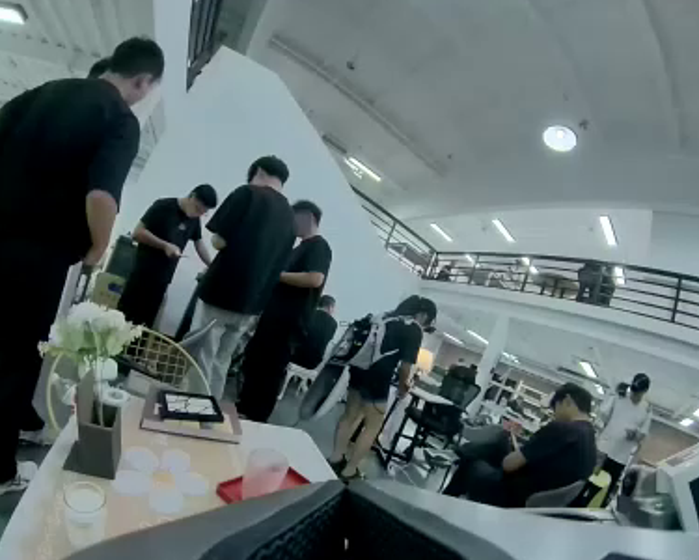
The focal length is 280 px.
What is the depth value of pixel 263,126 in m?
3.20
Depth reading at the cup at 267,473 in m?
0.40
Given pixel 271,521 and pixel 496,441, return the one farther from the camera.
pixel 496,441
what depth is pixel 550,150 at
(in m)
3.81
If I'm looking through this camera, how far away is pixel 565,269 in m?
4.50
Depth of pixel 603,363 from the viewer in m?
3.70
